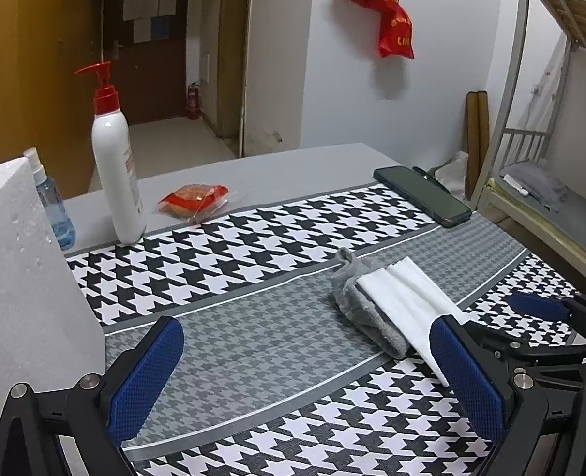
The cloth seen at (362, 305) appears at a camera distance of 22.2cm.
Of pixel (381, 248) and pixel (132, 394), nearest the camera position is pixel (132, 394).
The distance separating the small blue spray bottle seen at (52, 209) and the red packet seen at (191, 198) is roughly 18.1cm.
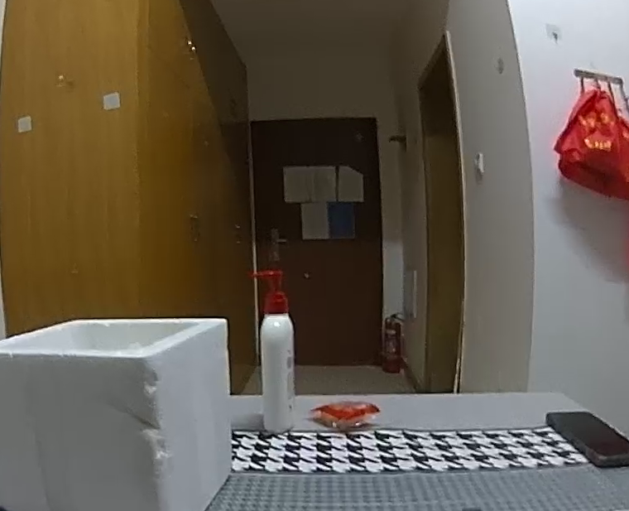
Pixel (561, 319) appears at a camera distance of 149.0cm.
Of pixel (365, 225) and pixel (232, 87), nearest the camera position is pixel (232, 87).
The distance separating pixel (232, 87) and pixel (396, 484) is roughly 340.8cm.
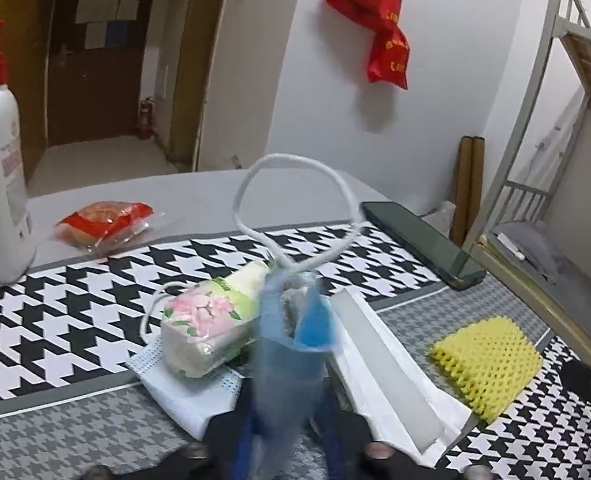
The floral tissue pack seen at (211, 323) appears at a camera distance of 14.9cm.
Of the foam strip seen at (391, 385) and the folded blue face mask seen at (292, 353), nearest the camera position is the folded blue face mask.
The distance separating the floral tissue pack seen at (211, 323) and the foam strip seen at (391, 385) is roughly 10.4cm.
